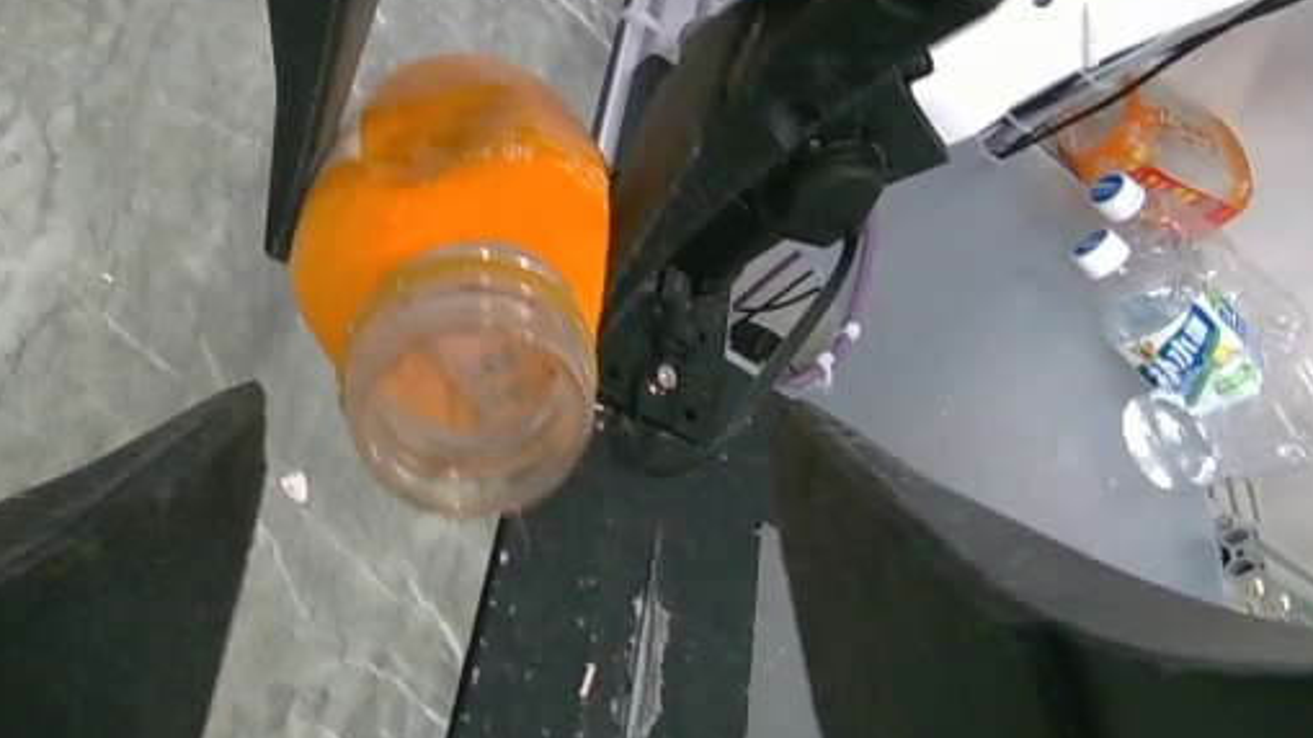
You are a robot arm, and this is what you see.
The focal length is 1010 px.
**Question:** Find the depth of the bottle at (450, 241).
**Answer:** Along the camera's viewing axis, the bottle at (450, 241) is 0.161 metres out.

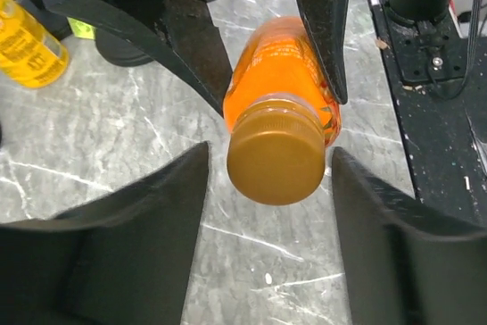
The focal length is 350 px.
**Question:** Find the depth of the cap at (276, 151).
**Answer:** Along the camera's viewing axis, the cap at (276, 151) is 0.132 metres out.

